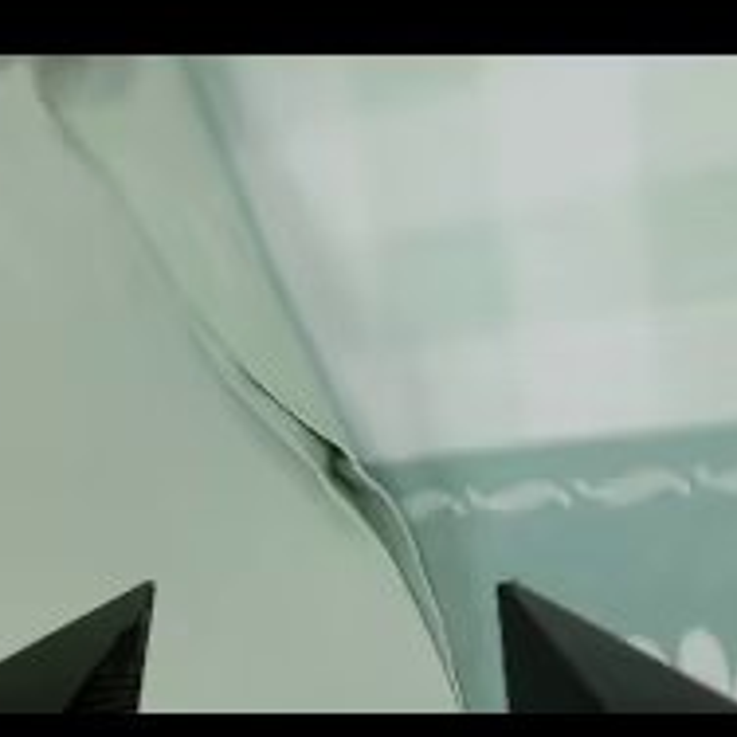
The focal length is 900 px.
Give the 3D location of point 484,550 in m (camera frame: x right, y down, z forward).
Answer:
(0.043, 0.068, 0.336)

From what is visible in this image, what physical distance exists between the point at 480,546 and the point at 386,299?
9.9cm

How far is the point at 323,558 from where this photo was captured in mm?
362

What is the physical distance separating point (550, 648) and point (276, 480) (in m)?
0.210

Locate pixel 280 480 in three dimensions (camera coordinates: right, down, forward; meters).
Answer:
(-0.036, 0.045, 0.359)

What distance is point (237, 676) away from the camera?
15.44 inches

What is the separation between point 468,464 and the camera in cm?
32.9

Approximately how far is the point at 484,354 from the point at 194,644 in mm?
193

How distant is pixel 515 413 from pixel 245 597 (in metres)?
0.147

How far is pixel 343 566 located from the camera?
36.0cm

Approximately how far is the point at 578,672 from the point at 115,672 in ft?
0.271

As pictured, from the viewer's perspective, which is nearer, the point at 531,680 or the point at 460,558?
the point at 531,680

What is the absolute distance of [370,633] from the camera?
1.194ft

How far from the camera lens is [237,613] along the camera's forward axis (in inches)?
15.09

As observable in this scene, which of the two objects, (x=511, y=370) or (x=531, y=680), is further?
(x=511, y=370)

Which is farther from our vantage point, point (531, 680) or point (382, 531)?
point (382, 531)

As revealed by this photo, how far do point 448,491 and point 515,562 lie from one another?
0.036m

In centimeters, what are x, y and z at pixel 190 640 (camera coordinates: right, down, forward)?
(-8.0, 12.3, 39.4)

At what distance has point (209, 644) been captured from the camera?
0.392 metres

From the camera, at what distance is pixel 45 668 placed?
0.140 m

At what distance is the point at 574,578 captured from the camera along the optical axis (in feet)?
1.070
